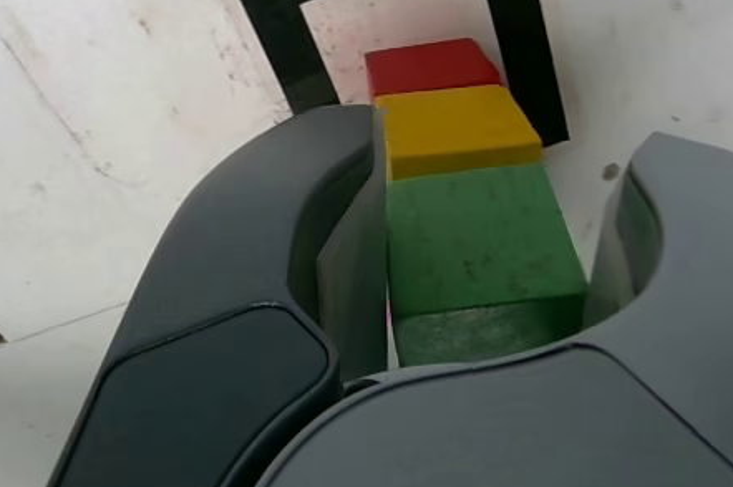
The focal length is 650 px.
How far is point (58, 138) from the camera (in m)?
0.24
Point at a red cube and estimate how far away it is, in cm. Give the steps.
Pixel: (456, 62)
Opposite edges: (366, 74), (488, 60)
Span in pixels = √((488 − 366)² + (74 − 60)²) = 123 px
Real span ≈ 4.0 cm
Depth = focal length × real span ÷ span in pixels = 650 × 4.0 ÷ 123 = 21.1 cm
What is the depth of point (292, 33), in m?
0.23
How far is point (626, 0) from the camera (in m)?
0.23
